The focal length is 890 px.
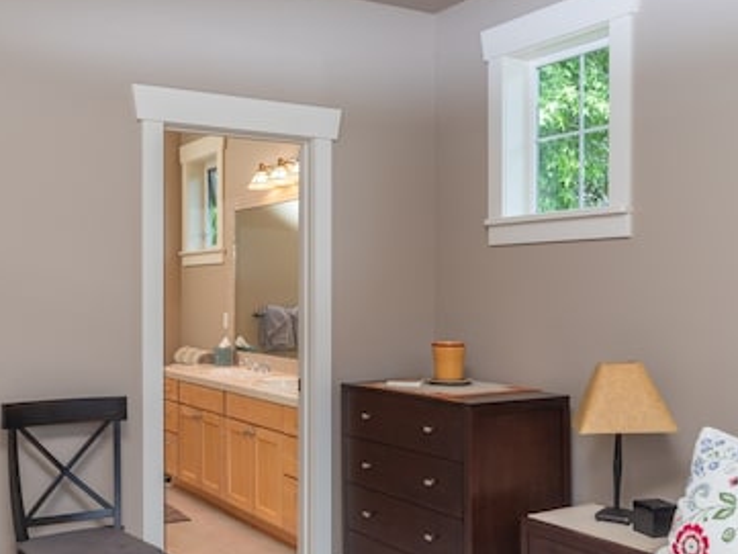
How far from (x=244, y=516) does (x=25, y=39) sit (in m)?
2.85

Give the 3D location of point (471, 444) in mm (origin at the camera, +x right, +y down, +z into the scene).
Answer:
(359, 596, 3180)

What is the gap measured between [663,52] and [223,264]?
349 cm

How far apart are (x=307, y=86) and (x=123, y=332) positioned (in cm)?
134

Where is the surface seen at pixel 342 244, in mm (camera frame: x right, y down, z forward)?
(-122, -144, 3975)

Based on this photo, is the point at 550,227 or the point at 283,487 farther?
the point at 283,487

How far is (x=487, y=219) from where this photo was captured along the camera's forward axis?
12.8 ft

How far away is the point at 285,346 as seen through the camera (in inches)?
212

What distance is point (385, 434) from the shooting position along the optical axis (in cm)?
361

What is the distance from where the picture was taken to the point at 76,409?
3.17 m

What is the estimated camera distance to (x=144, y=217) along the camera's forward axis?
11.2 ft

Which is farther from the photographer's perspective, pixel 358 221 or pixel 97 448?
pixel 358 221

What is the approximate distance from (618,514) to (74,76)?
2477 millimetres

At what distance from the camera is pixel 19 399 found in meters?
3.15

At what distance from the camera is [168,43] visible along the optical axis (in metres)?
3.52

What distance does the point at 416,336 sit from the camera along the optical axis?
13.8ft

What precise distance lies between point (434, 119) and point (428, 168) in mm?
232

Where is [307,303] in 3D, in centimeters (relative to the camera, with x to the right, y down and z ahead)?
(-27, 12, 391)

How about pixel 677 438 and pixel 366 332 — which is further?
pixel 366 332

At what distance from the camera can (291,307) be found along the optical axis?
17.4ft

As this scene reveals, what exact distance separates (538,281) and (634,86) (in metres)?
0.82
